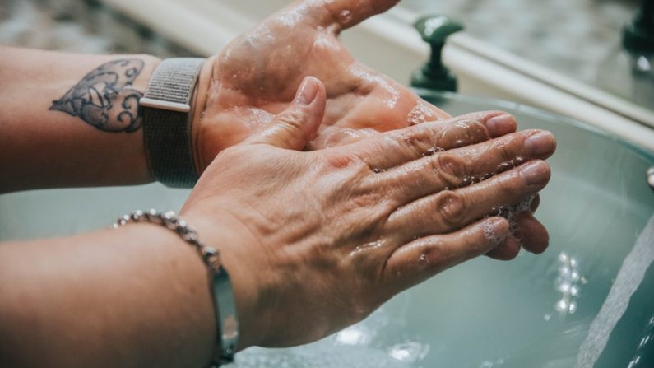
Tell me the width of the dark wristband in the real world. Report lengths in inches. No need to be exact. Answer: ~1 inch.
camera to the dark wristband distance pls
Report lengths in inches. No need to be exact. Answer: ~19 inches.
